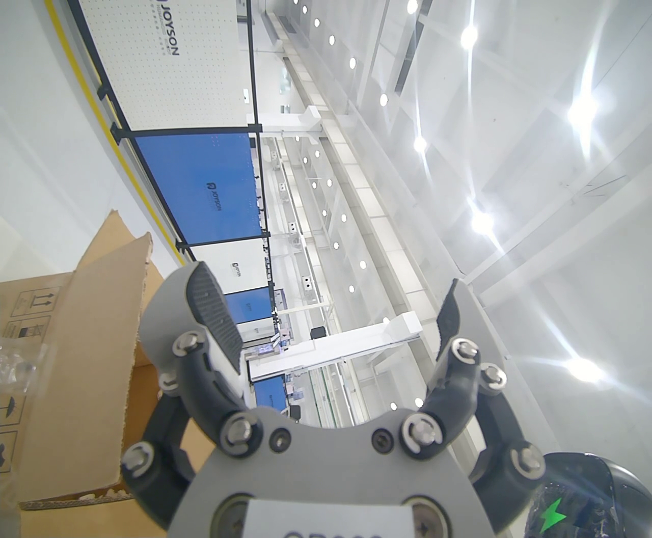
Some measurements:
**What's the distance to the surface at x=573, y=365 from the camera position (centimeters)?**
337.9

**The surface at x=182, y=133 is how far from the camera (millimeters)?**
1968

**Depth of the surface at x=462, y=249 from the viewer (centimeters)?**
494.2

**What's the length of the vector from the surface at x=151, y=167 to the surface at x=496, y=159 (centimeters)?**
489.1

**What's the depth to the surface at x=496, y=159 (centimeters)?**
399.7

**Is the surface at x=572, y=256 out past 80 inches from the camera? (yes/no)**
Yes.

